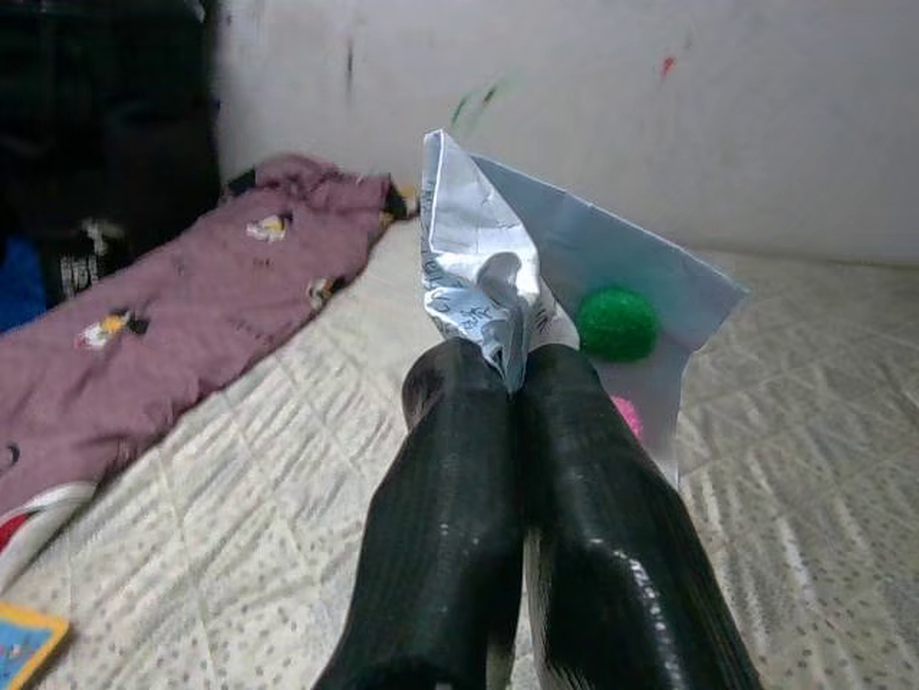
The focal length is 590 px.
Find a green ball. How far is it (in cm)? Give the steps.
Pixel: (619, 324)
Edge pixels: (616, 286), (616, 362)
Size in pixels = 362 - 286 = 76 px
Real size ≈ 1.8 cm
Distance = focal length × real size / size in pixels = 590 × 1.8 / 76 = 14.0 cm
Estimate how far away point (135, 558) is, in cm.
55.4
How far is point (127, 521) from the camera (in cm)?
59.6
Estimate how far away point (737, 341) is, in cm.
94.3
